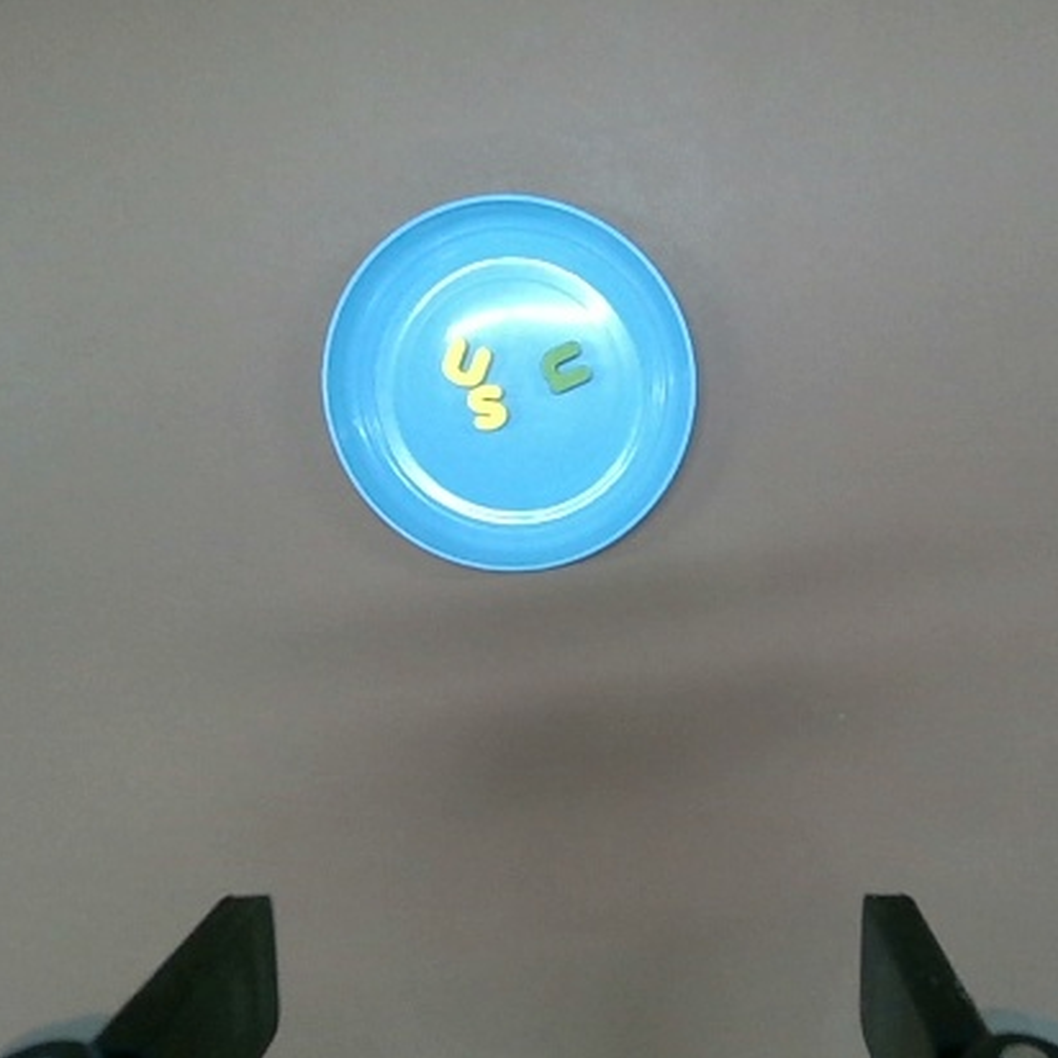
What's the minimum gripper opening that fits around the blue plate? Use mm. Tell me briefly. The blue plate: about 196 mm.
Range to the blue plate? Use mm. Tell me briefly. Somewhere near 540 mm.
